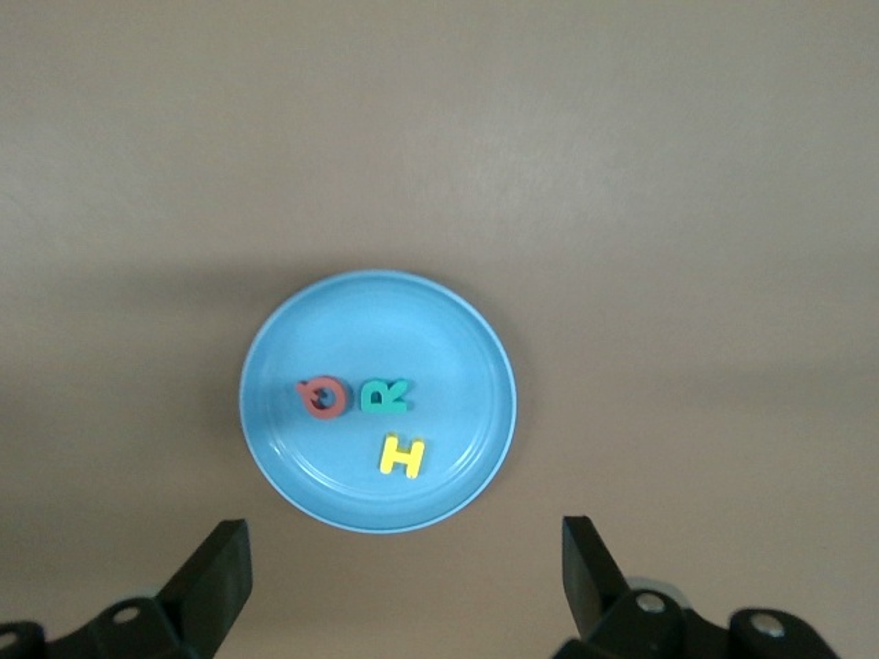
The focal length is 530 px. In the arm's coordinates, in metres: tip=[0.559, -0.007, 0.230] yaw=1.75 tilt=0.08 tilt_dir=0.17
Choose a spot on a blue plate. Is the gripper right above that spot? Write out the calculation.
Blue plate: pixel (453, 342)
Going straight down, the gripper lands at: (424, 350)
Offset right in the picture ≈ 0.022 m
Offset up in the picture ≈ 0.007 m
Picture right, in the arm's axes = (cos(yaw), sin(yaw)) = (cos(1.75), sin(1.75)) = (-0.178, 0.984)
Picture up, in the arm's axes = (-sin(yaw), cos(yaw)) = (-0.984, -0.178)
Move = offset right × picture right + offset up × picture up = 0.022 × (-0.178, 0.984) + 0.007 × (-0.984, -0.178) = (-0.011, 0.020) m
Goal = tip + move = (0.559, -0.007) + (-0.011, 0.020) = (0.548, 0.013) m
Length of the move = √((-0.011)² + 0.020²) = 0.023 m
Lined up (within 0.02 m)? 0.023 ≥ 0.02, so no
